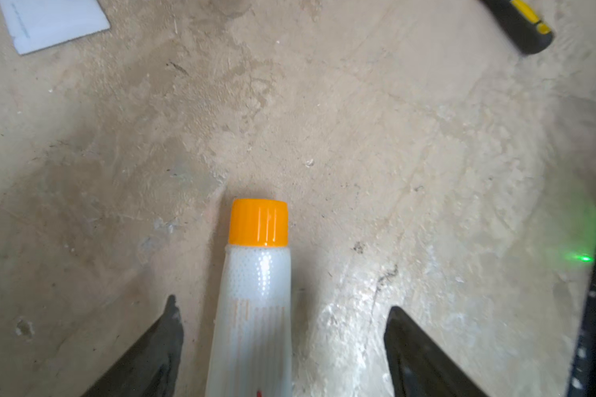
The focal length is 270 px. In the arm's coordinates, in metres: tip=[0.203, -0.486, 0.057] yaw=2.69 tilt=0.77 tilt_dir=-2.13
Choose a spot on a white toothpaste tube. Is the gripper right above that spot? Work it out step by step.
White toothpaste tube: pixel (253, 310)
Where the gripper would land: (283, 314)
Error right in the picture ≈ -0.012 m
Error up in the picture ≈ 0.002 m
Picture right, in the arm's axes = (cos(yaw), sin(yaw)) = (cos(2.69), sin(2.69)) = (-0.900, 0.436)
Picture up, in the arm's axes = (-sin(yaw), cos(yaw)) = (-0.436, -0.900)
Move = error right × picture right + error up × picture up = -0.012 × (-0.900, 0.436) + 0.002 × (-0.436, -0.900) = (0.010, -0.007) m
New position = tip + move = (0.203, -0.486) + (0.010, -0.007) = (0.213, -0.493) m
Distance to move = √(0.010² + (-0.007)²) = 0.012 m
Lined up (within 0.02 m)? 0.012 < 0.02, so yes
